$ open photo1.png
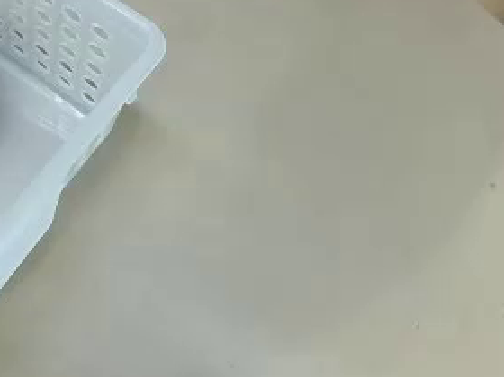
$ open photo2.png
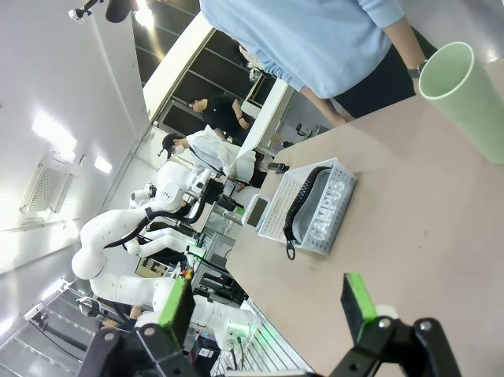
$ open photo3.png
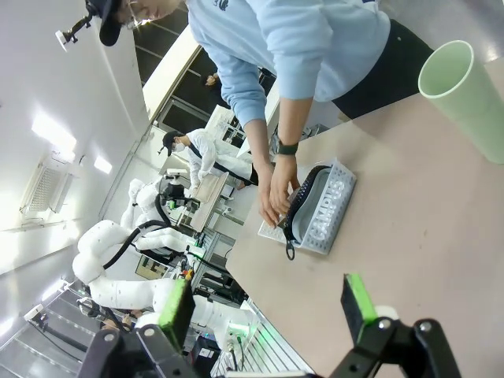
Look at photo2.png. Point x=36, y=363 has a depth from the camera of 86 inches.
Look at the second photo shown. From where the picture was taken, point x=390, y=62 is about 24 inches away.
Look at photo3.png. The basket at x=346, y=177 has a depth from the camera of 24 inches.
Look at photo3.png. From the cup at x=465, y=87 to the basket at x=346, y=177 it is 16 inches.
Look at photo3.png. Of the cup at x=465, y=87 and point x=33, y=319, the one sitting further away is point x=33, y=319.
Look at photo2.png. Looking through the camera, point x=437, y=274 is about 12 inches away.
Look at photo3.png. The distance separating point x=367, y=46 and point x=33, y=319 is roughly 42 inches.
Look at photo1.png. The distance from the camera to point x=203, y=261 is 10 inches.
